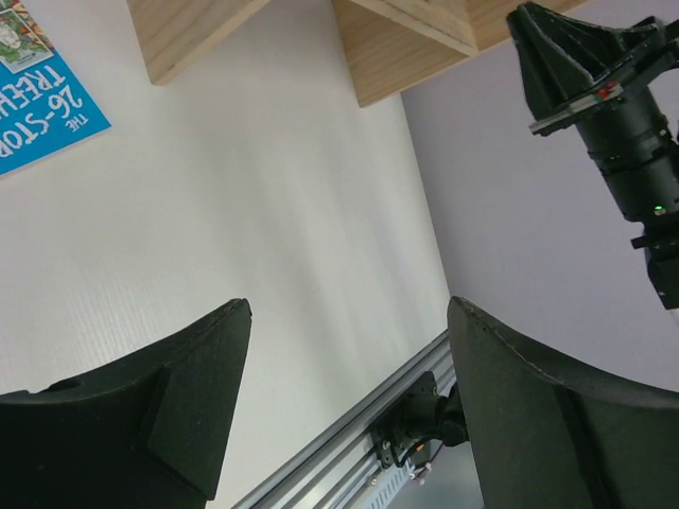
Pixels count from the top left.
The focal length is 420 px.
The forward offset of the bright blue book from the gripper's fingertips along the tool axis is 8.2 inches.
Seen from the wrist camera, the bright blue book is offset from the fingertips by 9.2 inches left.
